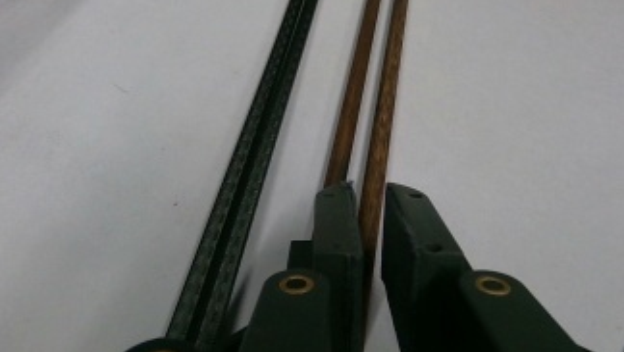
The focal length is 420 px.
20 centimeters: is the spot at pixel x=212, y=291 farther than that from the camera? True or false?
false

8.1 centimeters: is the spot at pixel x=584, y=47 farther than that from the camera? True or false?
true

24 centimeters: is the spot at pixel x=413, y=172 farther than that from the camera? True or false?
false

9 centimeters: is the spot at pixel x=272, y=326 farther than that from the camera? True or false?
false

7 centimeters: is the spot at pixel x=29, y=16 farther than that from the camera? True or false?
true

